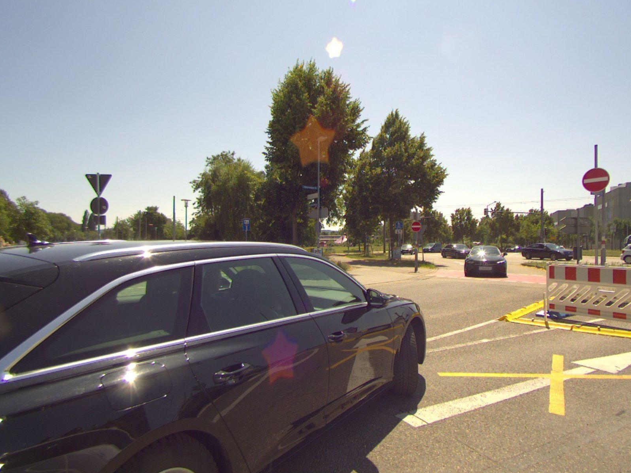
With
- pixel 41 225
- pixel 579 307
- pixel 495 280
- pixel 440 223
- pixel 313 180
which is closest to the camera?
pixel 579 307

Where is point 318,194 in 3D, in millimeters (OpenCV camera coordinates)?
(176, -2248, 21598)

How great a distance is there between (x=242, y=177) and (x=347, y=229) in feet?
82.7

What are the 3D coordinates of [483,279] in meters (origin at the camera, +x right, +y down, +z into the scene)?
(6.60, 1.64, 15.37)

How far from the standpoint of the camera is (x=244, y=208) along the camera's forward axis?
4274 centimetres

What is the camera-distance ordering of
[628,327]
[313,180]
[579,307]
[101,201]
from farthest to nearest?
[313,180], [101,201], [579,307], [628,327]

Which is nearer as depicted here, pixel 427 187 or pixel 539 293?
pixel 539 293

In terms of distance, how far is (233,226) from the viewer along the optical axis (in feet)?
145

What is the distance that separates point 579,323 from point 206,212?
44.3m

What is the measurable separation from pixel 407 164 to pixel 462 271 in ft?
41.6

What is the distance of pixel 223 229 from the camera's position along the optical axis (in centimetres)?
4432

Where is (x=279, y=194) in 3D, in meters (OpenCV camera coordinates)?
(-2.17, -2.42, 23.34)

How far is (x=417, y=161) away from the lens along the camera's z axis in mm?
30297

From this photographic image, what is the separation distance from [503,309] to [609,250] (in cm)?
2746

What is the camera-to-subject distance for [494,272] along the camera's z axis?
19134 millimetres

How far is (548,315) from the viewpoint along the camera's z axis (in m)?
7.36

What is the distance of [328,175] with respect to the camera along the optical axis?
24.6 metres

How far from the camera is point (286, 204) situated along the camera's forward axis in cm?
2349

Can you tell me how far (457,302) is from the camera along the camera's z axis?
9.56 m

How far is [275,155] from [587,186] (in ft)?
50.8

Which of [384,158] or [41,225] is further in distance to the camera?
[41,225]

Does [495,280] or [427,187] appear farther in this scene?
[427,187]

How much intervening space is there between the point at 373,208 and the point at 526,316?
23.0 meters
